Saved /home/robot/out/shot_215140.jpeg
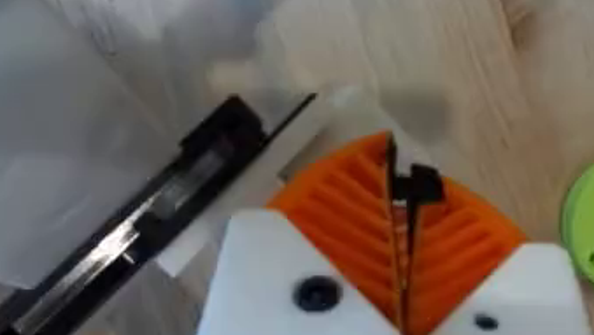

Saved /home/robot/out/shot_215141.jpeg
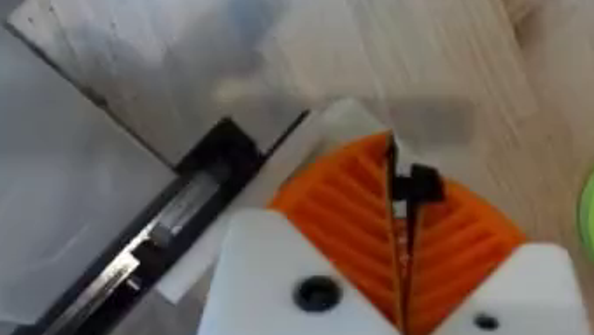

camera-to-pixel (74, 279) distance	19.0 cm
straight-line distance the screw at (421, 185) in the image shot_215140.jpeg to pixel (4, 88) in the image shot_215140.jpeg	10.3 cm
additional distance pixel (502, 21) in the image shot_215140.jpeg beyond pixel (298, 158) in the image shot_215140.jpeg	17.9 cm
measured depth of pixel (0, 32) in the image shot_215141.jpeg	12.5 cm
